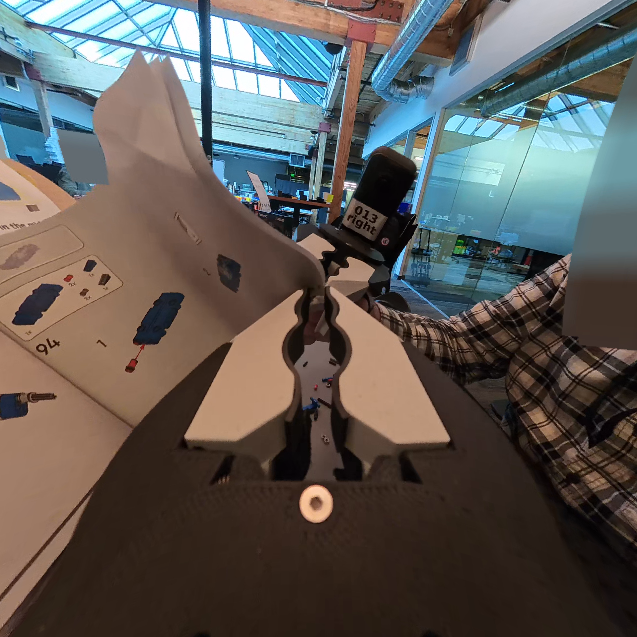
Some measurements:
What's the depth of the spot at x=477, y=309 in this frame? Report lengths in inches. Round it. 19 inches
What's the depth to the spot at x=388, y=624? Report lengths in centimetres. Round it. 4 centimetres
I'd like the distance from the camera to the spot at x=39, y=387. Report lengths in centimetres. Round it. 12 centimetres
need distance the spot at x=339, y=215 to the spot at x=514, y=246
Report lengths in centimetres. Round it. 203 centimetres
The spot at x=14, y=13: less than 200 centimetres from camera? No
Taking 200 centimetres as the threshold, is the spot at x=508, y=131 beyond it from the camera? Yes
